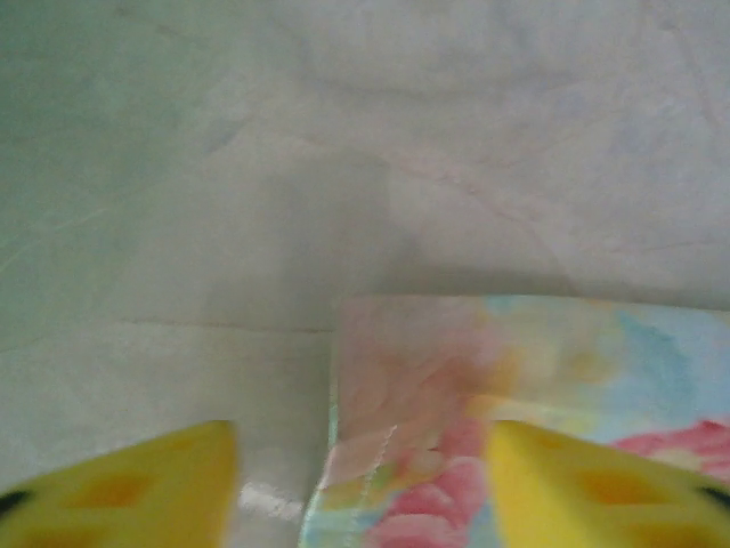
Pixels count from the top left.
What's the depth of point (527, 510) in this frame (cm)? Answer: 7.4
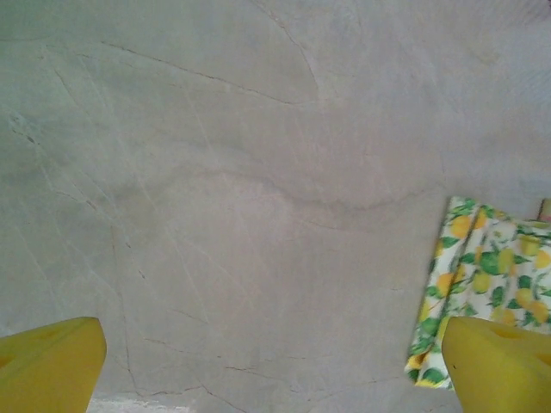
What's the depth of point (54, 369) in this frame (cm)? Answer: 7.4
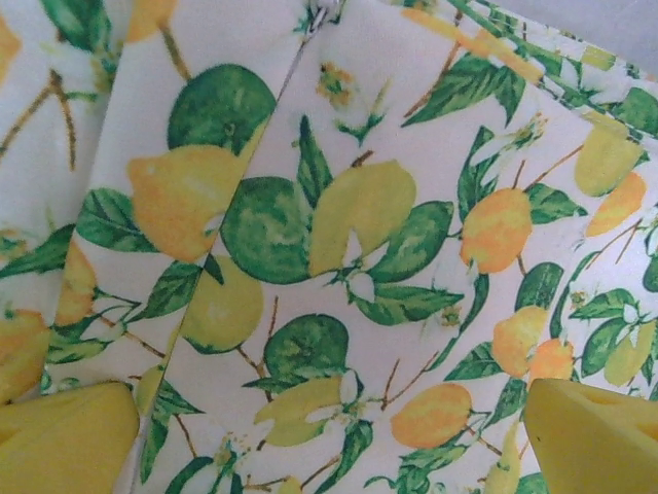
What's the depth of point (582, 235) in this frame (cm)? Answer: 11.2
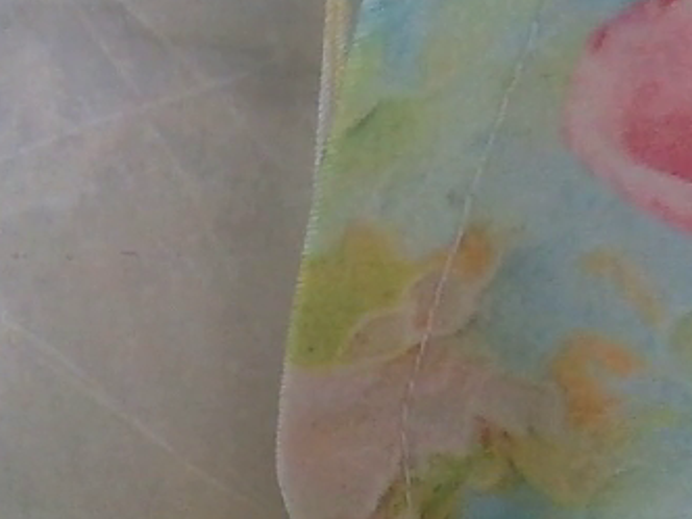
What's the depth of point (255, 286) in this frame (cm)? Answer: 7.6
